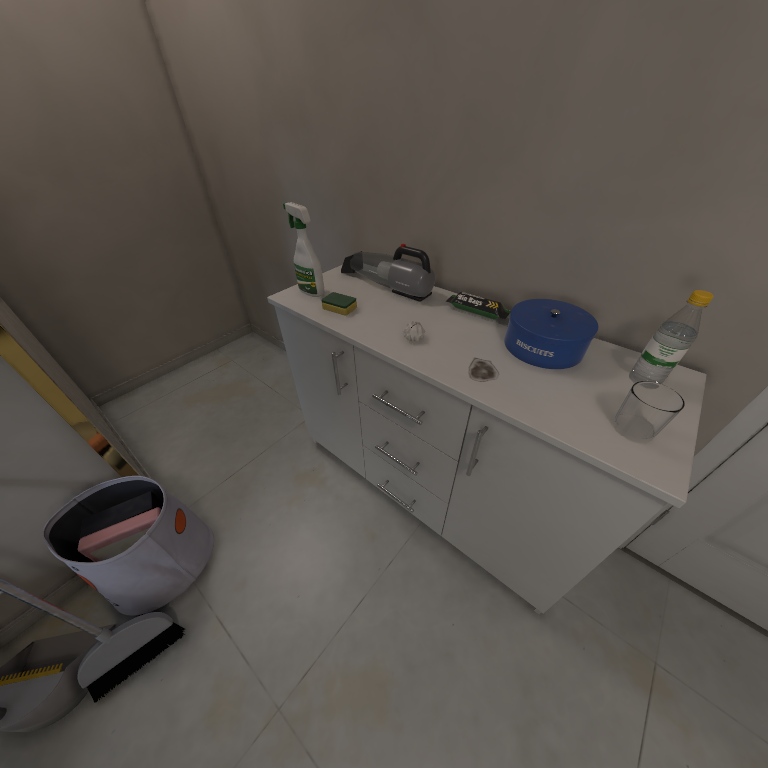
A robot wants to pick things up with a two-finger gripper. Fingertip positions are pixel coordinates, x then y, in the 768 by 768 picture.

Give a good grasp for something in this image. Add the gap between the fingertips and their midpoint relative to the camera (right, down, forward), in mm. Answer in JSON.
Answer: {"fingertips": [[618, 403], [670, 428]], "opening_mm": 85, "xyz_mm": [470, 57, 589]}

